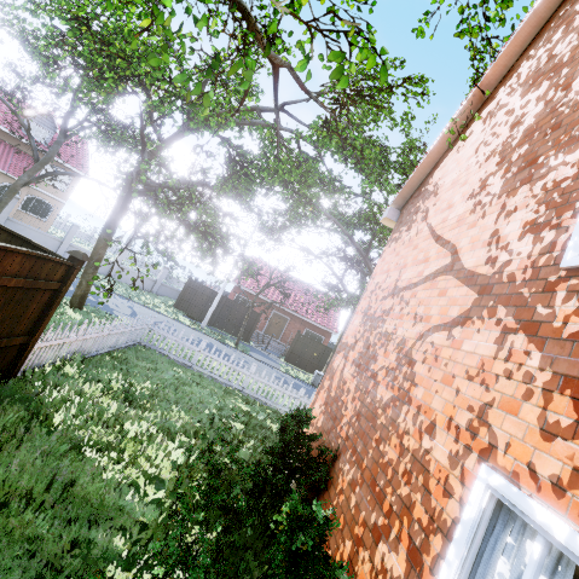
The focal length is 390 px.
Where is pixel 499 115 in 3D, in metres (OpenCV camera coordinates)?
(3.39, -2.80, 5.77)

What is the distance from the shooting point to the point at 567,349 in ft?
8.16

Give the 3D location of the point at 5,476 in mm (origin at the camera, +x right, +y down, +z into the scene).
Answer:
(-3053, 2013, 4641)

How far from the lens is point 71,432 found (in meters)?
6.27

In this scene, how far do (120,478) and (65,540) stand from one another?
53.6 inches

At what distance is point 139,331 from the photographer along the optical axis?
1371 cm

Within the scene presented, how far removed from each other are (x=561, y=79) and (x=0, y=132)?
3841 cm

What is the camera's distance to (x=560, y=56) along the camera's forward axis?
15.1ft

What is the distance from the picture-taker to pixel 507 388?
2.91 m

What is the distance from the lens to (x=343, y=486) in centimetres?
512

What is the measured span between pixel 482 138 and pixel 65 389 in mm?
8589

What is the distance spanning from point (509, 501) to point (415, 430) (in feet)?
5.06

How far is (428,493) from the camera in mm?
3308

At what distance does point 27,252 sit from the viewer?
5.86 metres

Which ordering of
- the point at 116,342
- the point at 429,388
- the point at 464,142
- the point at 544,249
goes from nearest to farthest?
1. the point at 544,249
2. the point at 429,388
3. the point at 464,142
4. the point at 116,342

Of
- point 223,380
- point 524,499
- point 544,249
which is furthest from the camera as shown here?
point 223,380

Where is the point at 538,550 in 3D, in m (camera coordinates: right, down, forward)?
(1.39, 1.44, 2.12)

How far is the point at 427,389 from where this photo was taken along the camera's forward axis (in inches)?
162

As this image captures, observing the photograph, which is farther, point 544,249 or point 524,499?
point 544,249

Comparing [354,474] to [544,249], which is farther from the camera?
[354,474]

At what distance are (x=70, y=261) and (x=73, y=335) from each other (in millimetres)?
2330

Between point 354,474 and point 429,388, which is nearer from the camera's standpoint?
point 429,388

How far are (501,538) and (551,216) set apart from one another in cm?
261
